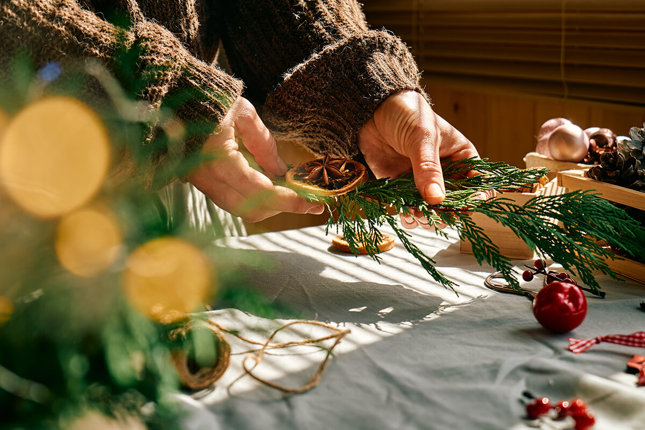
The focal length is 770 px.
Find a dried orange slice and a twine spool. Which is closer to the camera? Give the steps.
Dried orange slice: at (327, 176), depth ≈ 65.4 cm
Twine spool: at (195, 371), depth ≈ 49.2 cm
Compare the depths: 49.2 < 65.4
Answer: twine spool
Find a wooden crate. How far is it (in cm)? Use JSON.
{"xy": [506, 233], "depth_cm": 71.0}
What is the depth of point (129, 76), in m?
0.568
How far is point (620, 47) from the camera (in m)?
0.933
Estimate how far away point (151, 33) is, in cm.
59.1
